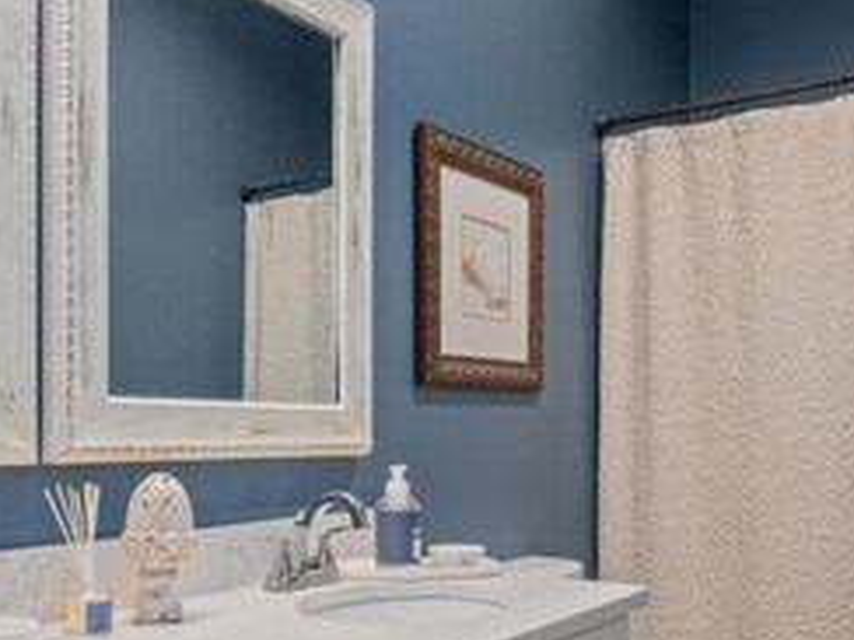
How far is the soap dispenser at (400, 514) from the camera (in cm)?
175.0
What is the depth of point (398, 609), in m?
1.624
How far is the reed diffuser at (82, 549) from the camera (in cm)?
131.4
